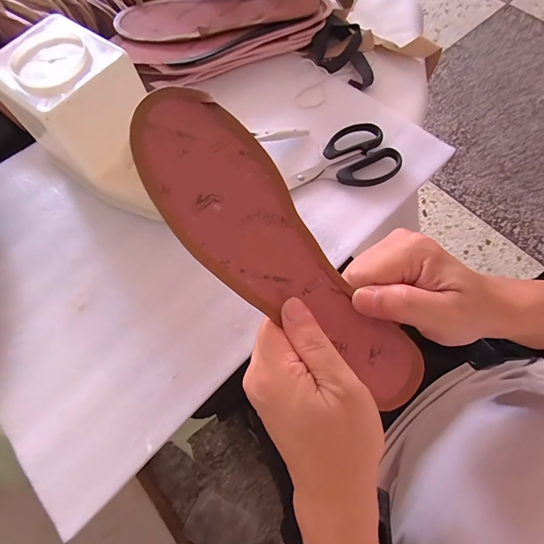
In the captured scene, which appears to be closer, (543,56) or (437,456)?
(437,456)

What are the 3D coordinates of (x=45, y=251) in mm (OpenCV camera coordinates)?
(-240, -22, 366)

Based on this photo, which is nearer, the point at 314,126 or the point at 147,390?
the point at 147,390

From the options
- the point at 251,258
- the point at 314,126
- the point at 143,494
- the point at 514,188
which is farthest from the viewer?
the point at 514,188

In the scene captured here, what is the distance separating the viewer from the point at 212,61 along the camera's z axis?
1.419 feet

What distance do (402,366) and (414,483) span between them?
16.7cm

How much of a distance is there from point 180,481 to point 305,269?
88.2 cm

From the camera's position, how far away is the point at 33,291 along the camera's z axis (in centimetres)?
35.1

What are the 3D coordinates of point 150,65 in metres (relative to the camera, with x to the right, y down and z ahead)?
(-0.145, -0.246, 0.411)

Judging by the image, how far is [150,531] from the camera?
2.476ft

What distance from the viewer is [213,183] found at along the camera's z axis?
0.718ft

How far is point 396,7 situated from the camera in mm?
505

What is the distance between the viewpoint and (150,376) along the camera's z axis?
0.30 m

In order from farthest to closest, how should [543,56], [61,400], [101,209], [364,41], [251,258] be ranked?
[543,56] → [364,41] → [101,209] → [61,400] → [251,258]

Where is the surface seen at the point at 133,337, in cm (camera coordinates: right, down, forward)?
(-12.7, 6.0, 31.8)

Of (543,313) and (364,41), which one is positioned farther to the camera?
(364,41)

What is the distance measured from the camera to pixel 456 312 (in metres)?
0.22

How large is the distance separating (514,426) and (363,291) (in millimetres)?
201

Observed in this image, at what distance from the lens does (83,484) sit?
27.5 cm

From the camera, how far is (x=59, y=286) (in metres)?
0.35

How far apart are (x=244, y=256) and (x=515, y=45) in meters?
1.76

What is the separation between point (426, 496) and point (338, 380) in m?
0.20

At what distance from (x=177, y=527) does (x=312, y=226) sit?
2.789ft
